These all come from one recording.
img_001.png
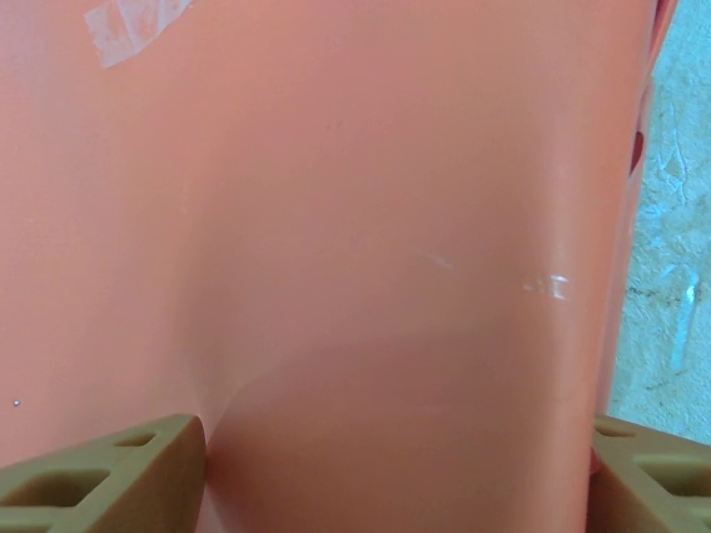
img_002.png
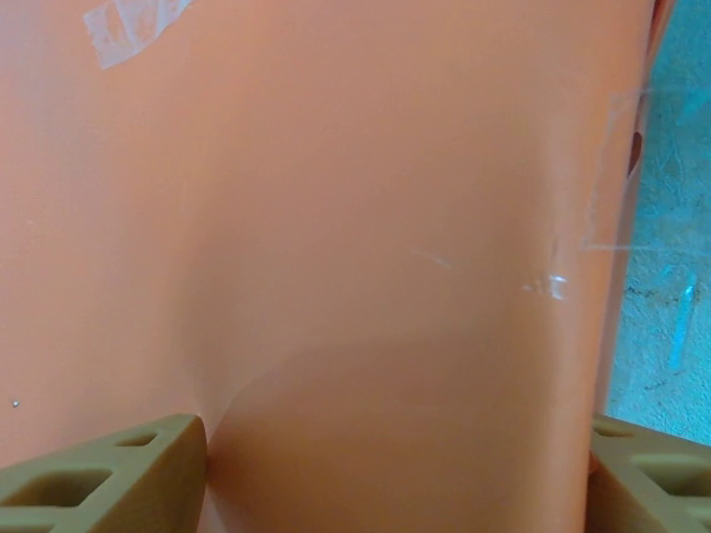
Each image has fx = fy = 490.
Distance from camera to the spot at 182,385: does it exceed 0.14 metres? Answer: no
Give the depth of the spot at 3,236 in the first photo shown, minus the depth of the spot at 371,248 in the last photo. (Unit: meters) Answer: 0.047 metres
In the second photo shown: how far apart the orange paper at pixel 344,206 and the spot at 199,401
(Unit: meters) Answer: about 0.048 metres
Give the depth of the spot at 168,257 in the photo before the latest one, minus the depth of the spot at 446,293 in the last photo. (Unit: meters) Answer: 0.031 metres
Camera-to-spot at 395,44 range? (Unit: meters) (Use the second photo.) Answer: about 0.081 metres
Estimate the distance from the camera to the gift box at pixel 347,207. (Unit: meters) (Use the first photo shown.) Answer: about 0.085 metres
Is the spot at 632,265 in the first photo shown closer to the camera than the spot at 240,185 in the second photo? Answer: no
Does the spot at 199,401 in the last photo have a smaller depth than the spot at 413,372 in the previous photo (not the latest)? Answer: no
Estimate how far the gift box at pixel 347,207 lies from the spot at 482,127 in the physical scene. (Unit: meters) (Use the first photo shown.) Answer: about 0.026 metres
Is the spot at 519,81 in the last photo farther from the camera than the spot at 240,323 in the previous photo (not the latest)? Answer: no
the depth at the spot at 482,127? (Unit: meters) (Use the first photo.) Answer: about 0.076 metres
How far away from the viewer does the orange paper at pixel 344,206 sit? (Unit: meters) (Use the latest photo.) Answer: about 0.083 metres
